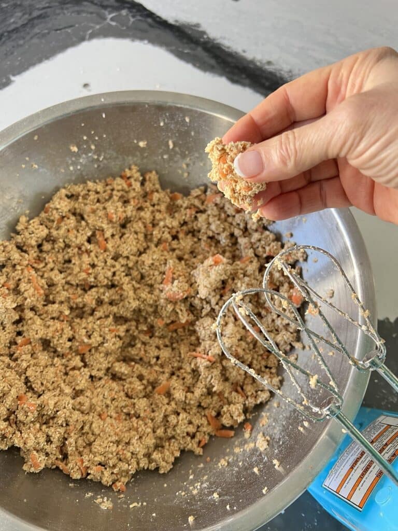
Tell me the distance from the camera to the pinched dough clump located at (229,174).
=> About 14.7 inches.
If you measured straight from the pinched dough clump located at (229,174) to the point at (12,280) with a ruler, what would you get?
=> About 6.0 inches.
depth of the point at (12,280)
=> About 17.0 inches.
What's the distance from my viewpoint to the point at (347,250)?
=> About 15.9 inches.
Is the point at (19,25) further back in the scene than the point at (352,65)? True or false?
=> True.
